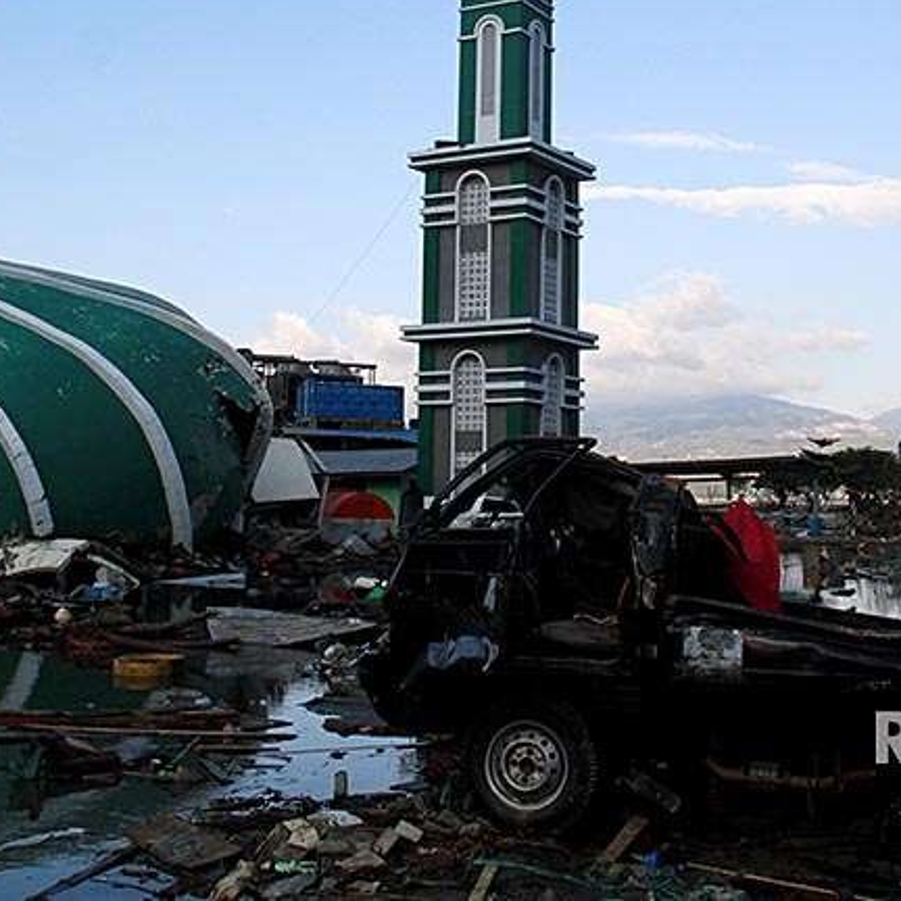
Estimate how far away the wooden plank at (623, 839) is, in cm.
732.0
